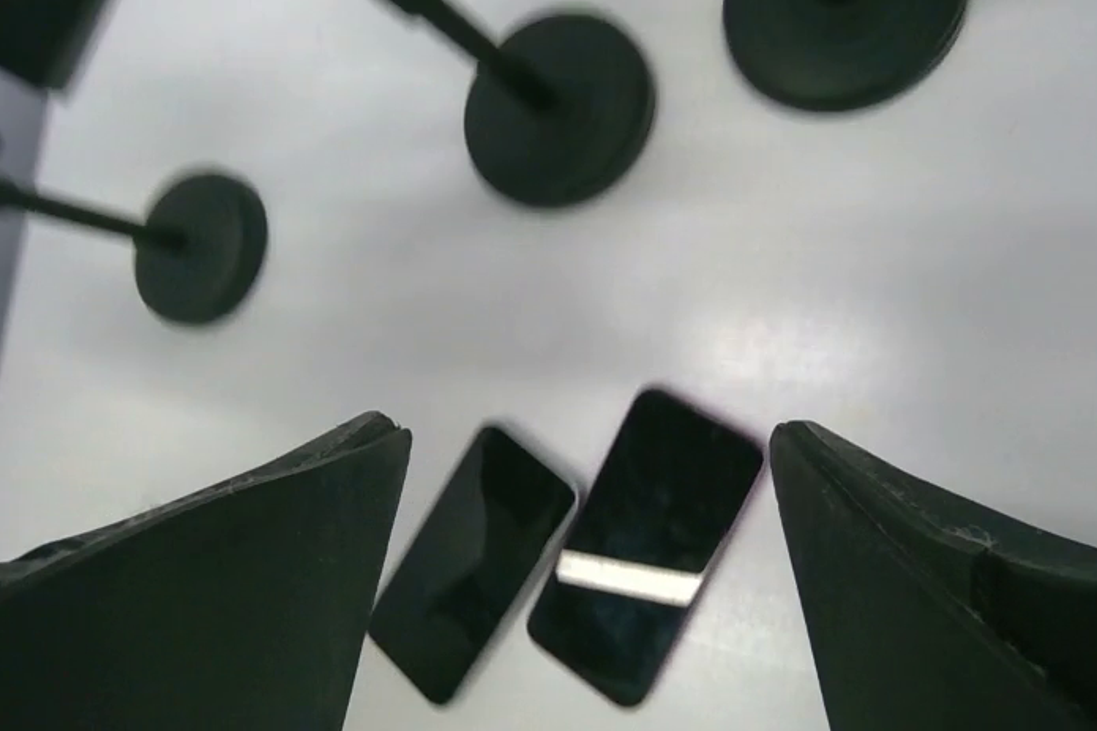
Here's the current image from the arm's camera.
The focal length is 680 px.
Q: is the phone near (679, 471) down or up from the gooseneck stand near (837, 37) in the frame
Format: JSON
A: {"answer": "down"}
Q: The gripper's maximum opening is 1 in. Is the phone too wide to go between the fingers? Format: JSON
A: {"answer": true}
